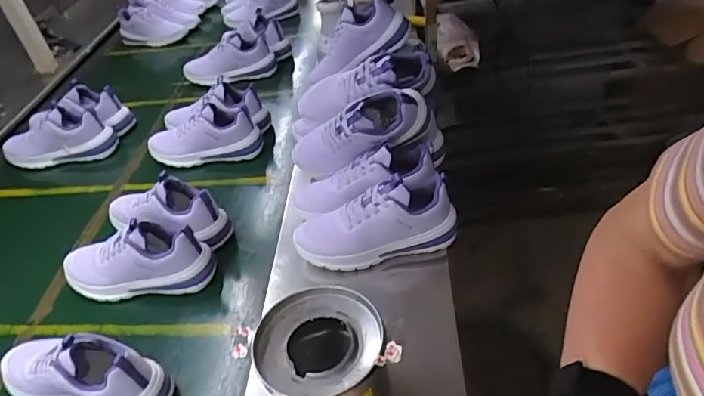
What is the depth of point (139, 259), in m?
0.727
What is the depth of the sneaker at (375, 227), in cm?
74.2
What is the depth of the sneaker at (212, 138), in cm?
104.0
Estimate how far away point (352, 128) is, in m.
0.765
